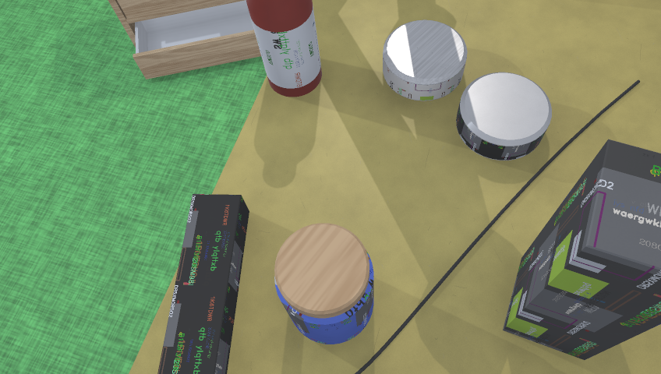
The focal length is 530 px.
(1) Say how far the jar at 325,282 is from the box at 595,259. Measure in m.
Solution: 0.173m
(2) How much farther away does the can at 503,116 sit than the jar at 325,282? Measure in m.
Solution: 0.126m
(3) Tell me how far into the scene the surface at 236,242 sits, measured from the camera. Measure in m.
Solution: 0.467m
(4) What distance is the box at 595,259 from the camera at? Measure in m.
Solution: 0.278m
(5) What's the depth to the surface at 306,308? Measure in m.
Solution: 0.365m
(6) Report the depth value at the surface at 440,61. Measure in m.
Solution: 0.533m
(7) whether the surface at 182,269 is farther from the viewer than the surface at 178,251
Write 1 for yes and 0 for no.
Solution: 0
